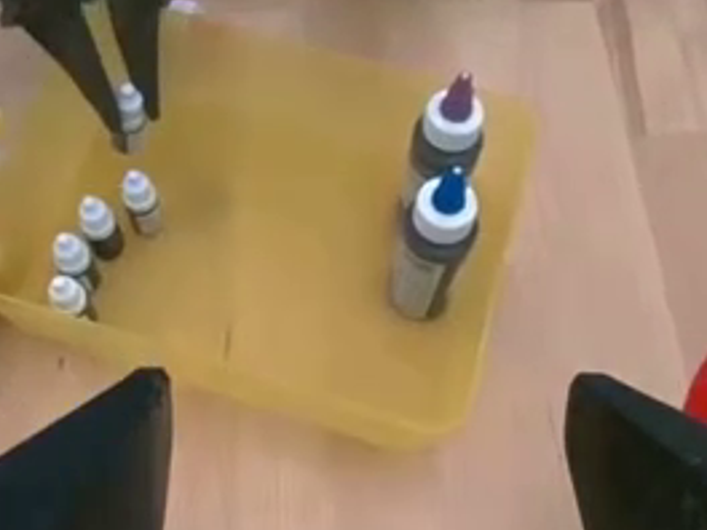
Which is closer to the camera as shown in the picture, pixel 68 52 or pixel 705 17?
pixel 68 52

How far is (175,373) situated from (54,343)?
6.8 cm

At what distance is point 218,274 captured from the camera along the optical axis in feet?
1.555

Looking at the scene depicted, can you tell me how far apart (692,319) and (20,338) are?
0.359 meters

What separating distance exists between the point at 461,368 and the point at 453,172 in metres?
0.115

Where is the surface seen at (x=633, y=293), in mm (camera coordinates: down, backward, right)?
(15, -484, 151)

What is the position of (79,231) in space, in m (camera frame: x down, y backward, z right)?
(-0.018, -0.469, -0.152)

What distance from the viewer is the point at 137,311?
461mm

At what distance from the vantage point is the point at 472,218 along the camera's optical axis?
399 millimetres

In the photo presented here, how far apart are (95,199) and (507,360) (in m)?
0.231

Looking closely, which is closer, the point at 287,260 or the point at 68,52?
the point at 68,52

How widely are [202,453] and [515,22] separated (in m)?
0.338

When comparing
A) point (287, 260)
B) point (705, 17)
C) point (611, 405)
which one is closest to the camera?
point (611, 405)

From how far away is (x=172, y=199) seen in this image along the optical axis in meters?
0.494

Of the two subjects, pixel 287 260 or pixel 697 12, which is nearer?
pixel 287 260

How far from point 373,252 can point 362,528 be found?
15.0 centimetres

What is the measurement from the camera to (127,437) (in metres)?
0.083

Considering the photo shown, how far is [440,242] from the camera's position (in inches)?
15.92

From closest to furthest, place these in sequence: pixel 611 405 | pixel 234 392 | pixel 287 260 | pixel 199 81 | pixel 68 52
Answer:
pixel 611 405
pixel 68 52
pixel 234 392
pixel 287 260
pixel 199 81

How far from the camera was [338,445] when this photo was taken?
0.435 m

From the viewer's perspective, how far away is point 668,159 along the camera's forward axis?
0.526 meters

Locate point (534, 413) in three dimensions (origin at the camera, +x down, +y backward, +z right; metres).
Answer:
(0.076, -0.449, 0.091)

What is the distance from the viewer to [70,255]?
434 millimetres
